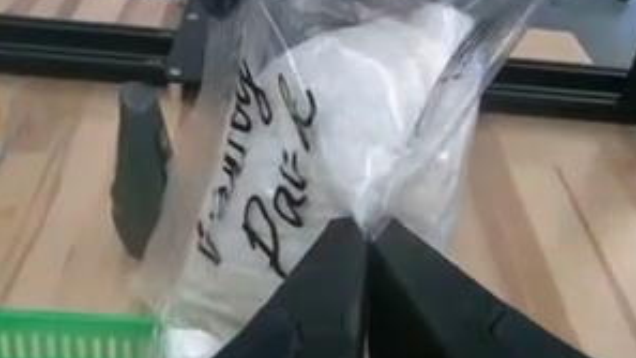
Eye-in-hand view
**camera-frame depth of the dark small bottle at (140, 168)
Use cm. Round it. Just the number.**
39

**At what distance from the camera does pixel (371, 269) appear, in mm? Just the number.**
90

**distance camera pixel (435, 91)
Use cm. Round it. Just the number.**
13

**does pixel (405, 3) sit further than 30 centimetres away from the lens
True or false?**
false

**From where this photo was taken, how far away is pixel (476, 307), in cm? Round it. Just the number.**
8

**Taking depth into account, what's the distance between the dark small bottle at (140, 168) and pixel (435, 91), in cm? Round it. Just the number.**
29

